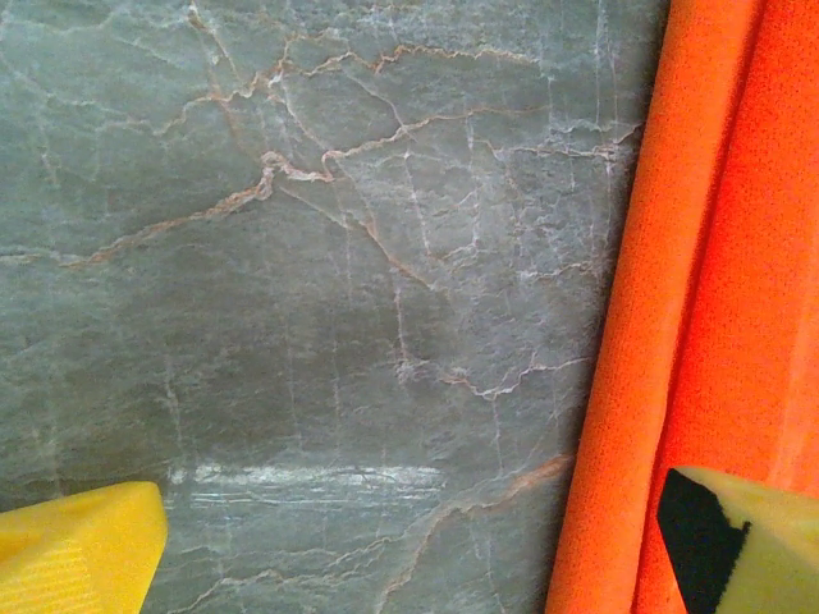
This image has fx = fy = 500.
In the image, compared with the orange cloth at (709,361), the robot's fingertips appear lower.
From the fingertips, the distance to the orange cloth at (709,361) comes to 3.9 inches.
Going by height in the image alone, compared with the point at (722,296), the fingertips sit lower.
